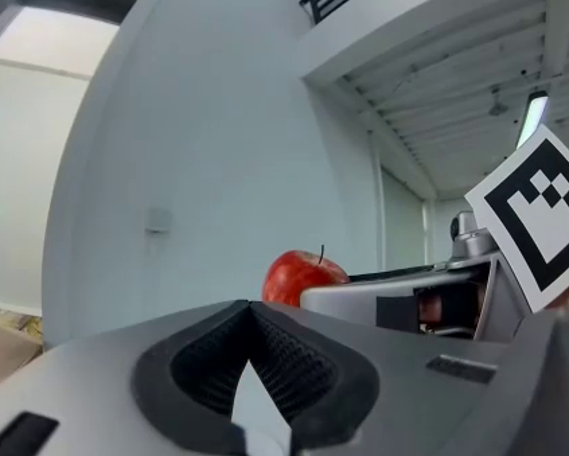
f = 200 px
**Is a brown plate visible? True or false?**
false

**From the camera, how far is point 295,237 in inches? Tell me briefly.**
Point 295,237 appears at a camera distance of 43.1 in.

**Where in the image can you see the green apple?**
I can't find the green apple in this picture.

